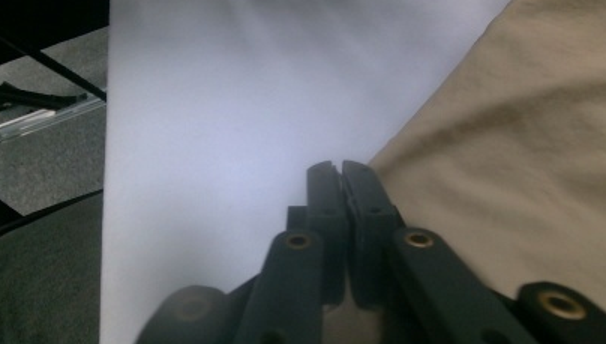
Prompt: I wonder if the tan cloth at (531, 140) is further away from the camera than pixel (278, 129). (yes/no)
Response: No

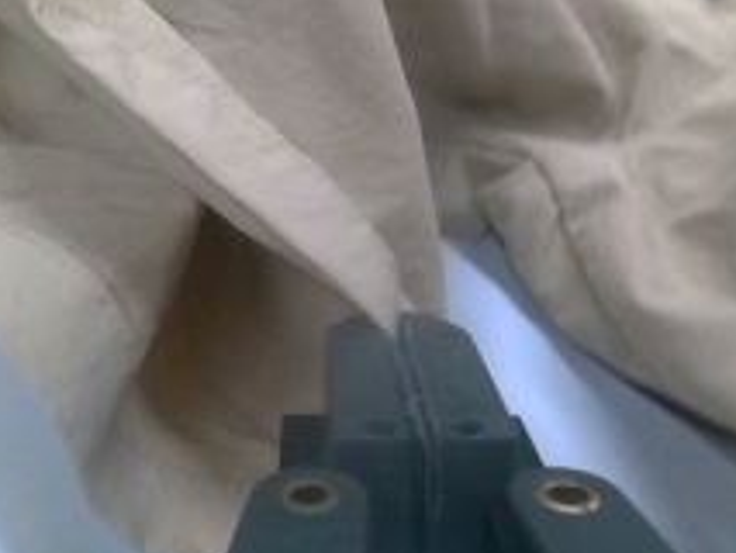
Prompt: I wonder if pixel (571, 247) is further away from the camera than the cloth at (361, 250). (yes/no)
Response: Yes

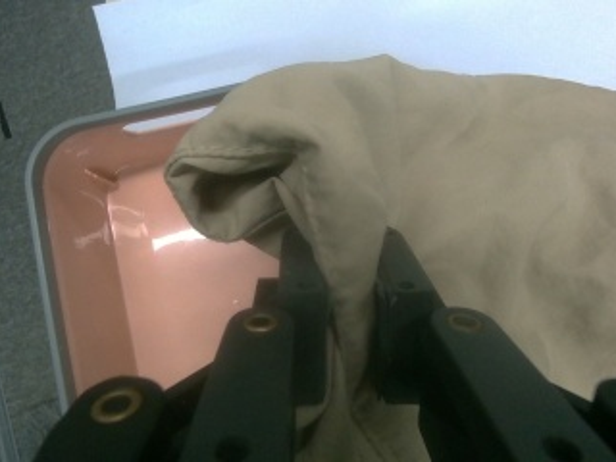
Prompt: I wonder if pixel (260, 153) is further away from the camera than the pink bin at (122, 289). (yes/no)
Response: No

